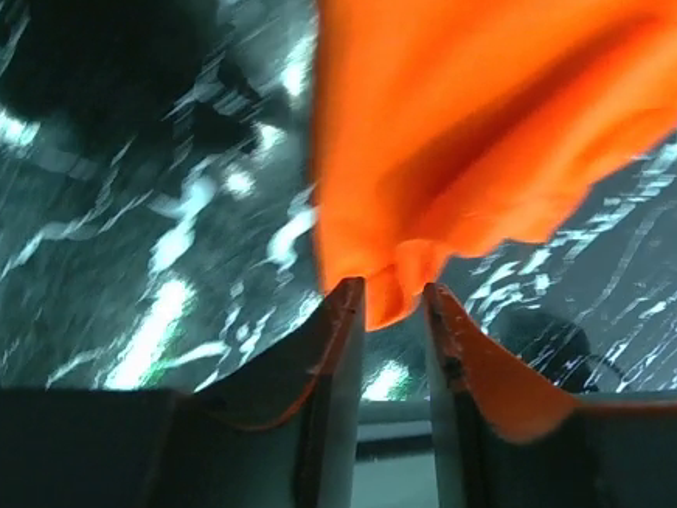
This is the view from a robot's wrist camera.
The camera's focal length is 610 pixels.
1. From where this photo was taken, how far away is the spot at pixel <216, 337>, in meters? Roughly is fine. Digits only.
0.19
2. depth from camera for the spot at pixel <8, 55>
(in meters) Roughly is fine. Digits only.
0.12
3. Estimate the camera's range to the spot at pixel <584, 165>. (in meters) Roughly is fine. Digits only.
0.19
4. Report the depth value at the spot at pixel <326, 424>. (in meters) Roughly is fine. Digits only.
0.08
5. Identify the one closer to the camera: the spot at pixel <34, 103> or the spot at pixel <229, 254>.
spot at pixel <34, 103>
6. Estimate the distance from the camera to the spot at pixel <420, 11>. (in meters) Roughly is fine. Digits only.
0.14
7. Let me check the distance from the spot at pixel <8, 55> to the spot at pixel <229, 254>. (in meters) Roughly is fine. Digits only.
0.08
